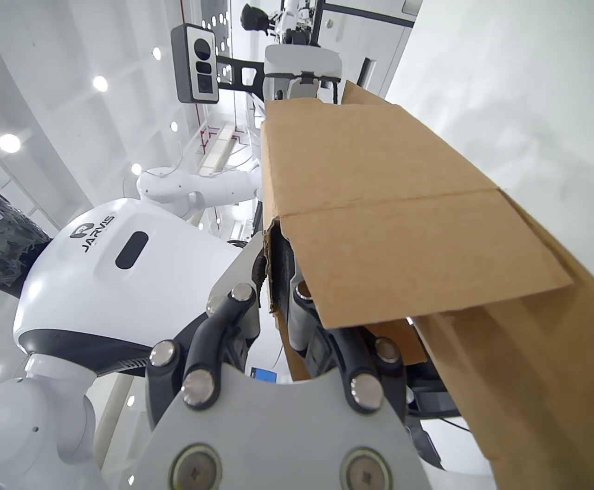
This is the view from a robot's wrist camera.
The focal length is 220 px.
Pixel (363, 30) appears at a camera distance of 25.0 inches.
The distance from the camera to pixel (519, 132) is 8.3 inches.
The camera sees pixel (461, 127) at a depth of 11.7 inches.
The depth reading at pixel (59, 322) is 10.7 inches.
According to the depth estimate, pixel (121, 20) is 131.9 inches from the camera.
